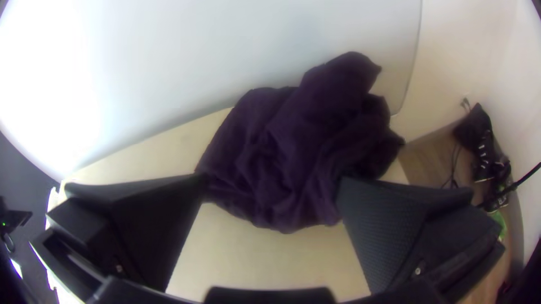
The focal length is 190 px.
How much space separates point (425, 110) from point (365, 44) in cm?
53.0

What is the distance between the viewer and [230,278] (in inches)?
7.02

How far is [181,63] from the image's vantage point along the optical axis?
14.85 inches

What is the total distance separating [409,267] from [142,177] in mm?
404

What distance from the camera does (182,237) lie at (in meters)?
0.075

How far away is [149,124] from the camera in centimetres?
49.7

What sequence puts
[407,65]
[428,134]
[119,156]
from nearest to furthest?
1. [119,156]
2. [407,65]
3. [428,134]

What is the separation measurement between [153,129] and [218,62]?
310 millimetres

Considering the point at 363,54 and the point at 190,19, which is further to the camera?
the point at 363,54

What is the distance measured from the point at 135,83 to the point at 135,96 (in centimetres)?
4.5

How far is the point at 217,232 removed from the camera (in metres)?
0.218

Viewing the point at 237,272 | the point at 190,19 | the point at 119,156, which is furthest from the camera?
the point at 119,156

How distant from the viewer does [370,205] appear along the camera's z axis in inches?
2.65

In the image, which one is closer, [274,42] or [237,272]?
[237,272]

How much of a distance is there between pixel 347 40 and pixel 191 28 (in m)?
0.342

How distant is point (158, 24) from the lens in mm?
293

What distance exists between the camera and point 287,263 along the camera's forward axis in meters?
0.176

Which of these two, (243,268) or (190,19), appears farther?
(190,19)

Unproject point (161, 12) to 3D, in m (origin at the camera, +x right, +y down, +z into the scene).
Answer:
(-0.209, -0.223, 0.275)

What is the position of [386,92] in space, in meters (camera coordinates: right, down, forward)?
(0.379, -0.120, 0.546)

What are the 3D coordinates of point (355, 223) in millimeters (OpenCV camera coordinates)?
(40, 44, 77)

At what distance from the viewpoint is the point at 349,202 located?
0.085 metres

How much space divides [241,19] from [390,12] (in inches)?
13.72
